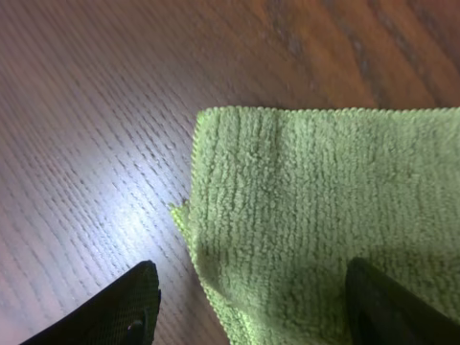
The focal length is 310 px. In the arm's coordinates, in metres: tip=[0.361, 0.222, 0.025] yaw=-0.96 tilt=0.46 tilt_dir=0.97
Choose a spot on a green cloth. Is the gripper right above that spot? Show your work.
Green cloth: at (415, 190)
Where the gripper would land: (258, 261)
Error right in the image ≈ 0.058 m
Error up in the image ≈ 0.028 m
Image right, in the arm's axes = (cos(yaw), sin(yaw)) = (cos(-0.96), sin(-0.96)) = (0.574, -0.819)
Image up, in the arm's axes = (-sin(yaw), cos(yaw)) = (0.819, 0.574)
Move = error right × image right + error up × image up = 0.058 × (0.574, -0.819) + 0.028 × (0.819, 0.574) = (0.056, -0.031) m
Target = tip + move = (0.361, 0.222) + (0.056, -0.031) = (0.417, 0.191) m
Length of the move = √(0.056² + (-0.031)²) = 0.064 m
Lined up (within 0.02 m)? 0.064 ≥ 0.02, so no
